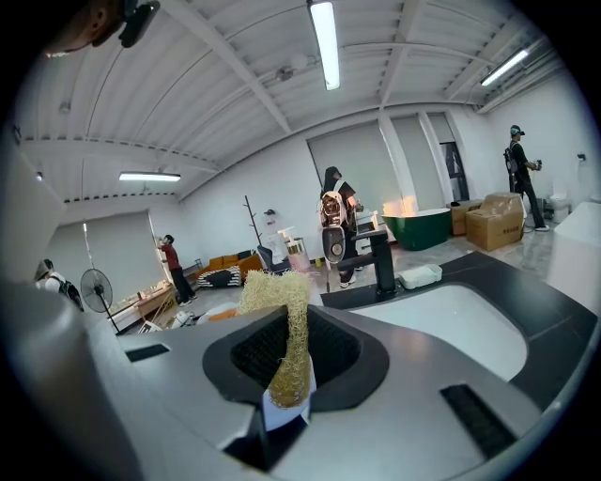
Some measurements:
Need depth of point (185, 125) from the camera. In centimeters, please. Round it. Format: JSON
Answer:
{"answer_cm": 142}
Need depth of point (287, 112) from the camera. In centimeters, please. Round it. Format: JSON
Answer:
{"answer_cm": 205}
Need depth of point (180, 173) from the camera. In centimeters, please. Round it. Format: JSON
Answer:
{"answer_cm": 258}
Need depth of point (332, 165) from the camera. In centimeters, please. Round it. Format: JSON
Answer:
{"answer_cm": 265}
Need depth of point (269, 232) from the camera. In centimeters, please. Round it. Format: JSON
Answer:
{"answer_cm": 296}
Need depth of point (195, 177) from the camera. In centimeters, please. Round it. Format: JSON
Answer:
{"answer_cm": 307}
